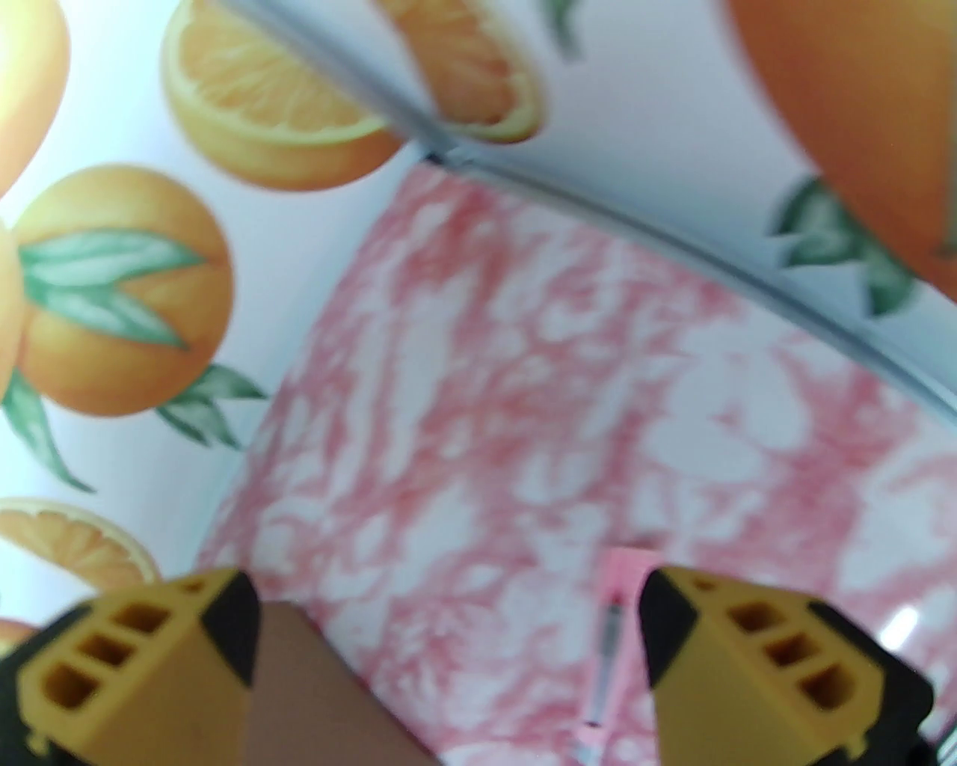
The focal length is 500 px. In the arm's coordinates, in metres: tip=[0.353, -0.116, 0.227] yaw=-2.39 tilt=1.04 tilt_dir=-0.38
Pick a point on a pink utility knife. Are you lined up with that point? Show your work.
Pink utility knife: pixel (626, 568)
Going straight down, the gripper lands at: (676, 562)
Gap right in the image ≈ -0.032 m
Gap up in the image ≈ 0.001 m
Image right, in the arm's axes = (cos(yaw), sin(yaw)) = (cos(-2.39), sin(-2.39)) = (-0.731, -0.683)
Image up, in the arm's axes = (-sin(yaw), cos(yaw)) = (0.683, -0.731)
Move = gap right * image right + gap up * image up = -0.032 * (-0.731, -0.683) + 0.001 * (0.683, -0.731) = (0.024, 0.021) m
Goal = tip + move = (0.353, -0.116) + (0.024, 0.021) = (0.377, -0.095) m
Distance to move = sqrt(0.024^2 + 0.021^2) = 0.032 m
Lined up (within 0.02 m)? 0.032 >= 0.02, so no
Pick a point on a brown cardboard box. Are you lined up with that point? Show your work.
Brown cardboard box: pixel (314, 717)
Going straight down, the gripper lands at: (676, 562)
Gap right in the image ≈ -0.252 m
Gap up in the image ≈ -0.123 m
Image right, in the arm's axes = (cos(yaw), sin(yaw)) = (cos(-2.39), sin(-2.39)) = (-0.731, -0.683)
Image up, in the arm's axes = (-sin(yaw), cos(yaw)) = (0.683, -0.731)
Move = gap right * image right + gap up * image up = -0.252 * (-0.731, -0.683) + (-0.123) * (0.683, -0.731) = (0.100, 0.262) m
Goal = tip + move = (0.353, -0.116) + (0.100, 0.262) = (0.453, 0.146) m
Distance to move = sqrt(0.100^2 + 0.262^2) = 0.280 m
Lined up (within 0.02 m)? 0.280 >= 0.02, so no
